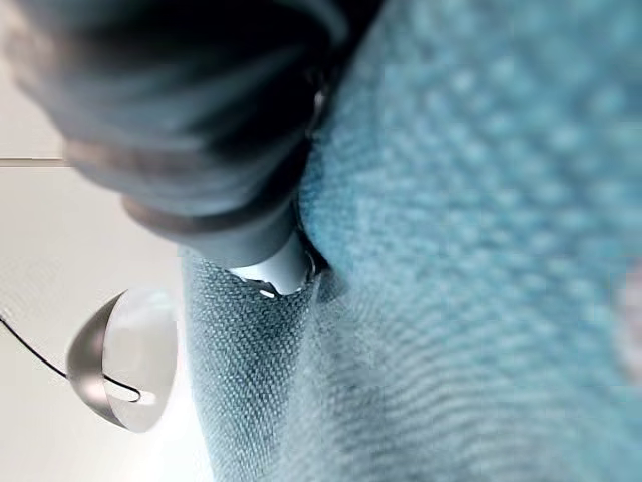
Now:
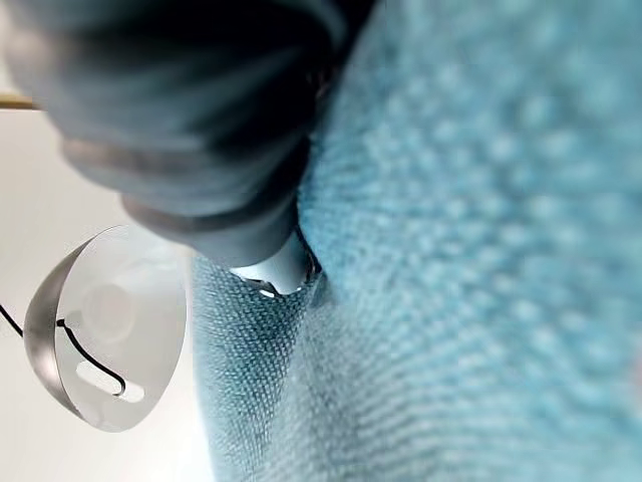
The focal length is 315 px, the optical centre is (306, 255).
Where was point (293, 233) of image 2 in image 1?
on the gripper
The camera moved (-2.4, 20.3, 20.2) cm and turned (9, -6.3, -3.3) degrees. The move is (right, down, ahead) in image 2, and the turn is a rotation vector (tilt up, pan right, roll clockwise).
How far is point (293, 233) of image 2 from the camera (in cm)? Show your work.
In image 1: it moves with the camera, so can't triangulate
Estimated depth ~ 9.1 cm
